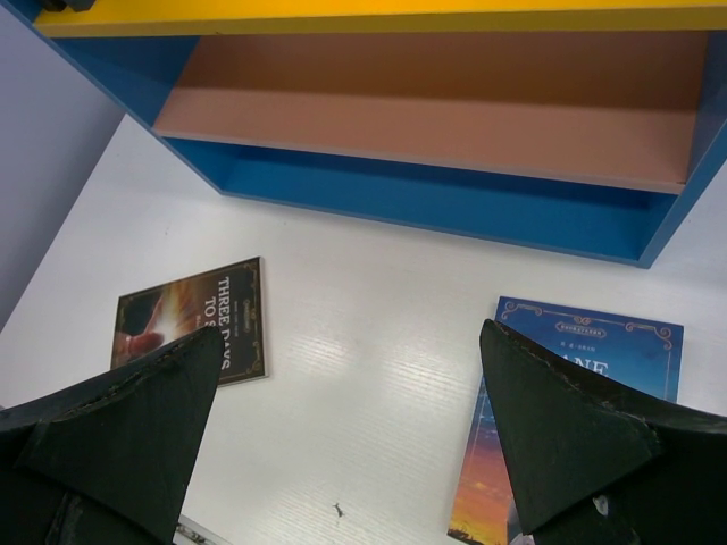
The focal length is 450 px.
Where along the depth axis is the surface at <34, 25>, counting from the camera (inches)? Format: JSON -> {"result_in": 13.8}
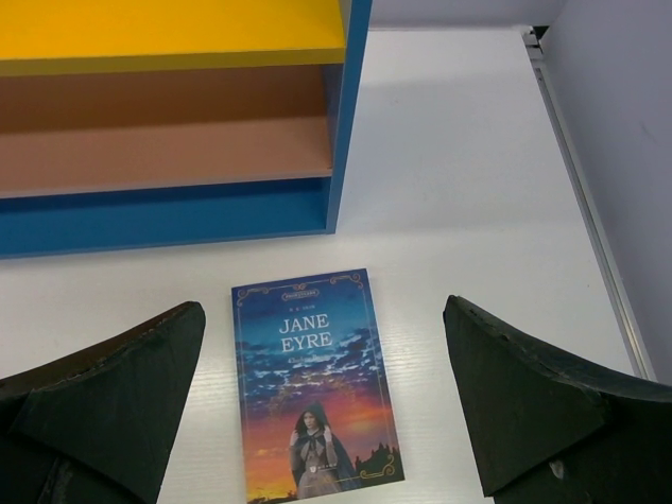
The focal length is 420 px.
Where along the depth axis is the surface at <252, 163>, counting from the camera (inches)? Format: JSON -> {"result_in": 14.2}
